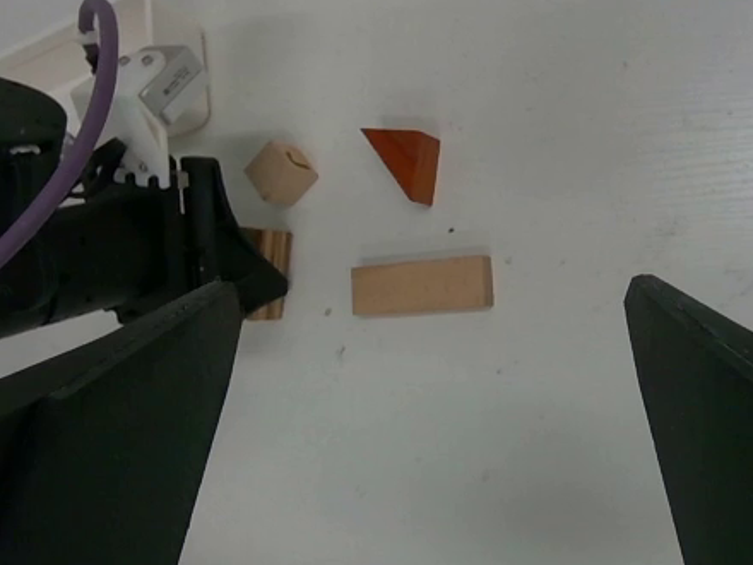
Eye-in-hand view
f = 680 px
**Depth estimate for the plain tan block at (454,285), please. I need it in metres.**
Approximately 0.392 metres.

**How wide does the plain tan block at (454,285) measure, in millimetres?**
Somewhere near 30 millimetres.

